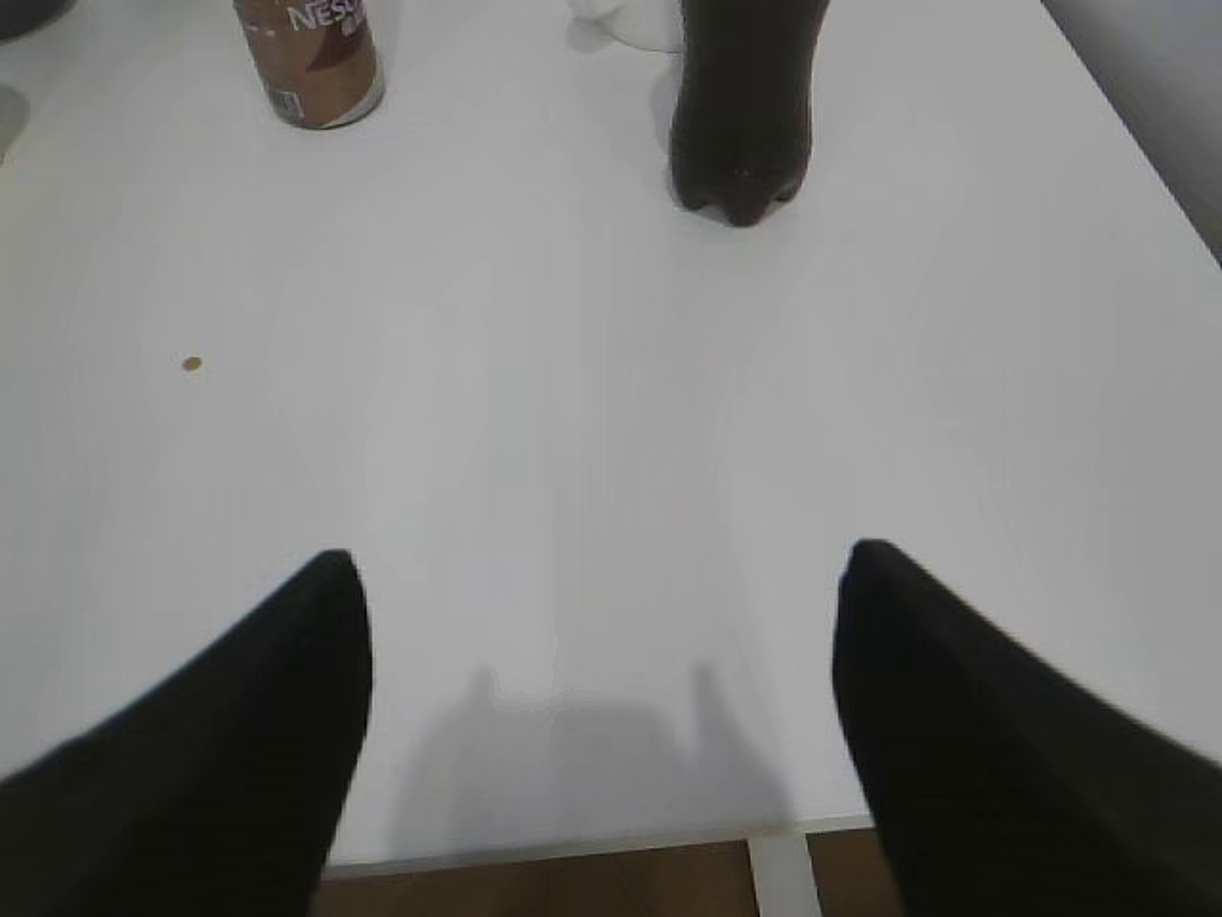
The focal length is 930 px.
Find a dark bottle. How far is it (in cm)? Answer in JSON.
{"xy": [739, 132], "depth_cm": 35.9}
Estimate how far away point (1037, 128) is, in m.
0.429
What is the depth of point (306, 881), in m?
0.100
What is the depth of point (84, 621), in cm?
30.1
